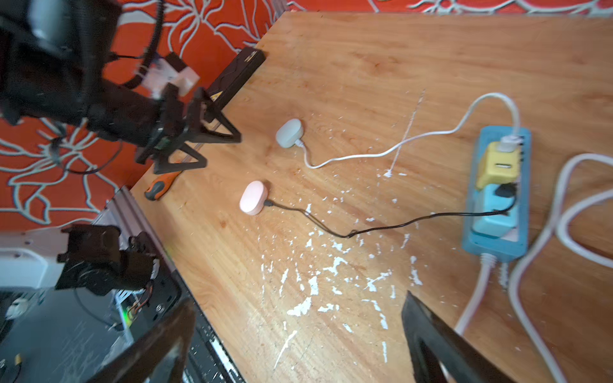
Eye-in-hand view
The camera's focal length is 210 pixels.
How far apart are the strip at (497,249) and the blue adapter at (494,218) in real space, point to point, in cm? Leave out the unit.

4.2

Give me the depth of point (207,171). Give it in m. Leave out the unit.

0.506

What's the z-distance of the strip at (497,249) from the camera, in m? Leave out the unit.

0.232

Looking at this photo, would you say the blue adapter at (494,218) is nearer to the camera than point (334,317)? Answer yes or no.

Yes

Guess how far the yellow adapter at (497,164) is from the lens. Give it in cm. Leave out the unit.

22.6

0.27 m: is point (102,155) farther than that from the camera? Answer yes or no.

Yes

